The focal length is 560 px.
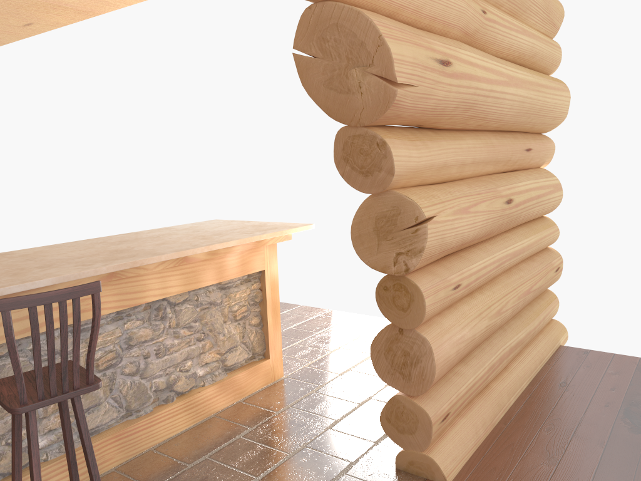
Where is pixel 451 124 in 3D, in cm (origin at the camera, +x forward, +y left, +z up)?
(334, -79, 70)

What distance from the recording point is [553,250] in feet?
17.3

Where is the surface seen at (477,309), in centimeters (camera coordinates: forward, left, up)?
(357, -101, -44)

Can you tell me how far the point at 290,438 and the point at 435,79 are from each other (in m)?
2.40

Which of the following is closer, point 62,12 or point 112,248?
point 112,248

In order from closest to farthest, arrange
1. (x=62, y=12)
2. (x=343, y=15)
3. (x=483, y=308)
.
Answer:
1. (x=343, y=15)
2. (x=483, y=308)
3. (x=62, y=12)

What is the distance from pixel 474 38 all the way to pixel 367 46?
1427 millimetres

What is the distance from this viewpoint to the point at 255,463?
3.35 metres

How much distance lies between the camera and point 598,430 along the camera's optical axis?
3571 millimetres

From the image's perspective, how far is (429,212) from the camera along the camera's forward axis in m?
2.84

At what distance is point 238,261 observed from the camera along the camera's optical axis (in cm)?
415

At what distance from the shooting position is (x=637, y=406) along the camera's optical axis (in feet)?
12.7

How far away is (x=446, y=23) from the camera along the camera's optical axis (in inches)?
123

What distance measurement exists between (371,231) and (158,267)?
141 centimetres

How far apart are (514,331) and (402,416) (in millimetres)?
1611

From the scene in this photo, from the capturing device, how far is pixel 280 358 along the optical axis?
462 centimetres

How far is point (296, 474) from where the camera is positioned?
3.22 metres

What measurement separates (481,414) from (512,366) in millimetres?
829

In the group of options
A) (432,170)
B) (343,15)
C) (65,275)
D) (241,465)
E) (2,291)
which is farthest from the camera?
(241,465)

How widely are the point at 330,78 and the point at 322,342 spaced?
338 cm

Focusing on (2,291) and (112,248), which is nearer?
(2,291)

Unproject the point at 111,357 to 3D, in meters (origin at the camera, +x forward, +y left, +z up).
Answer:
(3.36, 1.26, -0.71)
